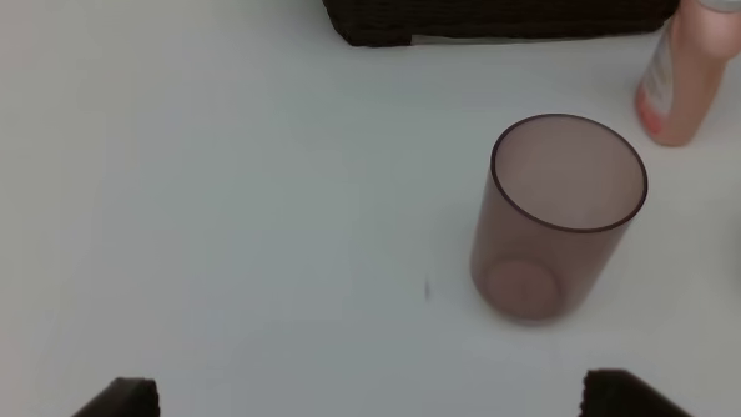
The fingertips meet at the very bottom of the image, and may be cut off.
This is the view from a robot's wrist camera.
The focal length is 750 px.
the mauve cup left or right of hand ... Right.
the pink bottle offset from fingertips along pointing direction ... 0.320 m.
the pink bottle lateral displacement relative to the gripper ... 0.191 m right.
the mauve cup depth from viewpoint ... 0.376 m.
